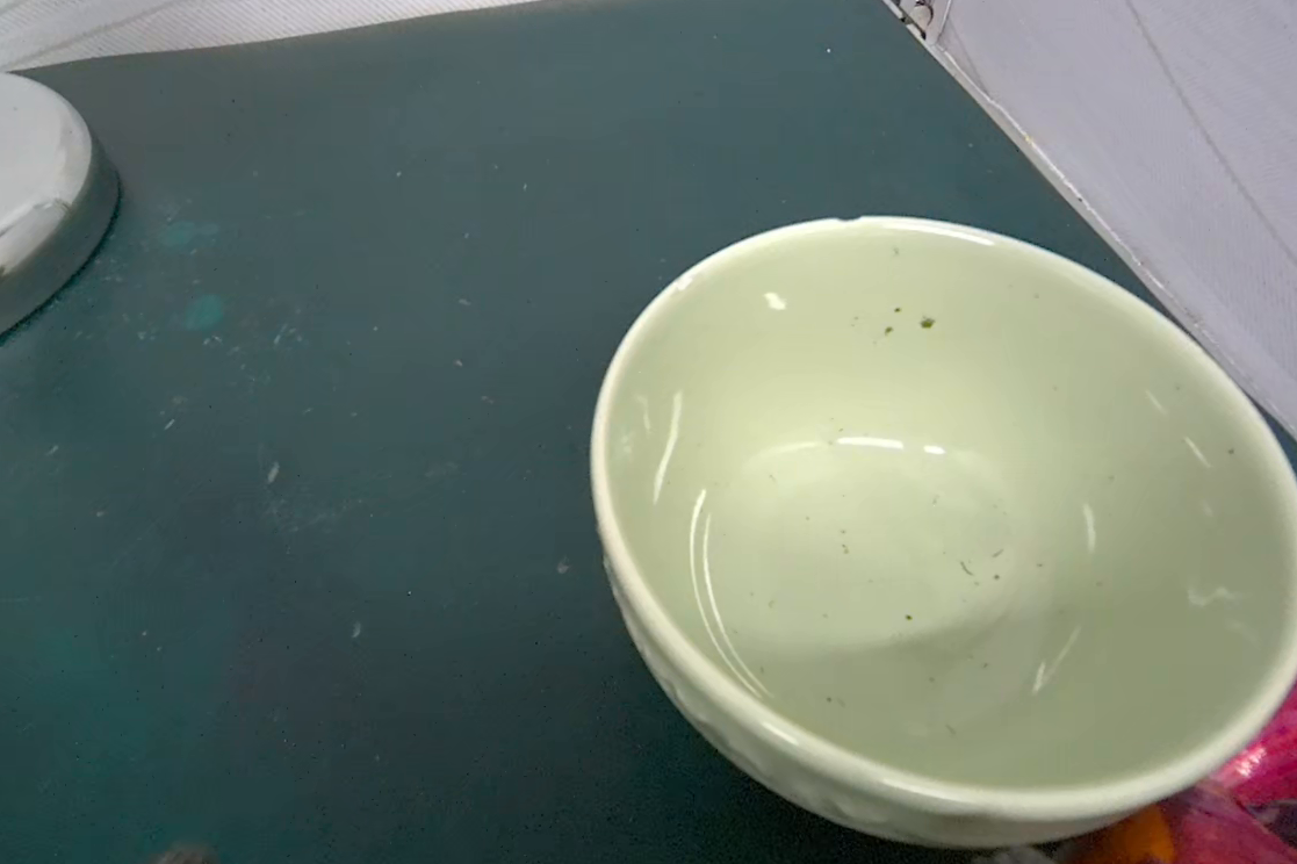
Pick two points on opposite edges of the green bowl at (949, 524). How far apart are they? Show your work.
True span ≈ 11.8 cm
Edge pixels: (813, 220), (1085, 832)
Apparent span = √((1085 − 813)² + (832 − 220)²) = 670 px
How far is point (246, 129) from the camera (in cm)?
32.4
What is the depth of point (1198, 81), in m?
0.286
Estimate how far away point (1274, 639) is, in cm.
10.9
